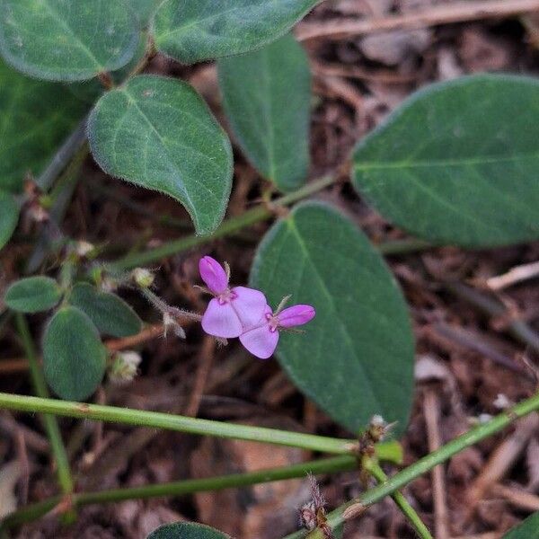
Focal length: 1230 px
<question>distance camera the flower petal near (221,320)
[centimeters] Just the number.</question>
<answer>14.4</answer>
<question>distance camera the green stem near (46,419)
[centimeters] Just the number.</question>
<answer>17.4</answer>
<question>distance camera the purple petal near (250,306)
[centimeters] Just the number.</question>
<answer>14.6</answer>
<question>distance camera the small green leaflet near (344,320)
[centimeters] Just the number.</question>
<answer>17.2</answer>
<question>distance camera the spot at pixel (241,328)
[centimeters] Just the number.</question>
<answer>14.5</answer>
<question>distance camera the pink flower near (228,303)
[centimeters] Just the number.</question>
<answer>14.6</answer>
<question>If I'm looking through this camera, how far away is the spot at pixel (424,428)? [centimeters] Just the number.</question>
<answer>19.1</answer>
